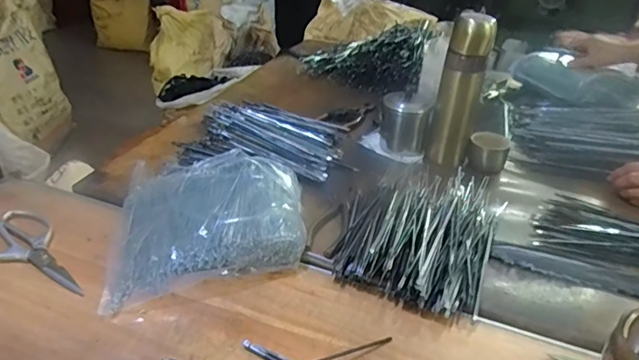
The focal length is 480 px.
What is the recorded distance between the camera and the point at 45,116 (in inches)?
78.05

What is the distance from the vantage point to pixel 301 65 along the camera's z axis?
1.153 m

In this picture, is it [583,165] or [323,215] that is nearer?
[323,215]

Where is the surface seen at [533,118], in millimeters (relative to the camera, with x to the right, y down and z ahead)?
(405, -117, 912)

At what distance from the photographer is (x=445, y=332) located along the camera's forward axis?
0.516 metres

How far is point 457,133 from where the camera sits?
0.794 metres

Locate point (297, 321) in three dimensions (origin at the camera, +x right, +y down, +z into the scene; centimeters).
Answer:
(-2.4, 15.1, 51.6)

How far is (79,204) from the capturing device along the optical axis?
0.694 meters

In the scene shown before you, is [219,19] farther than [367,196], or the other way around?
[219,19]

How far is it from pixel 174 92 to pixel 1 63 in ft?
2.580

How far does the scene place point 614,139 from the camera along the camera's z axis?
0.803 meters

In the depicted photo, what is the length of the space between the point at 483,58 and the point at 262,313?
0.503m

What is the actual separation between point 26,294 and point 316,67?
30.40 inches

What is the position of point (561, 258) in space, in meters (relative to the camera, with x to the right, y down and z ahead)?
(0.300, 0.097, 0.595)

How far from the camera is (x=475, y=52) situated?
0.731 meters

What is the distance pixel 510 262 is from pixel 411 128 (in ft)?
0.981

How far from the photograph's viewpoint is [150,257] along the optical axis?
1.850 ft

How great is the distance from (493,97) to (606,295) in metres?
0.617

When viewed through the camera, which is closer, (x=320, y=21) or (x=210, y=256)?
(x=210, y=256)

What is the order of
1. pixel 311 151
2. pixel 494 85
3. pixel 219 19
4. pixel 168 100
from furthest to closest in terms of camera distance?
pixel 219 19
pixel 168 100
pixel 494 85
pixel 311 151

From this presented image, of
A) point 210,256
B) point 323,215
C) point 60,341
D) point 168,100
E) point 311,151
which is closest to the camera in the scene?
point 60,341

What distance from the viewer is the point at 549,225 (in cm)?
65.1

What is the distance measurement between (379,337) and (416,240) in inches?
5.15
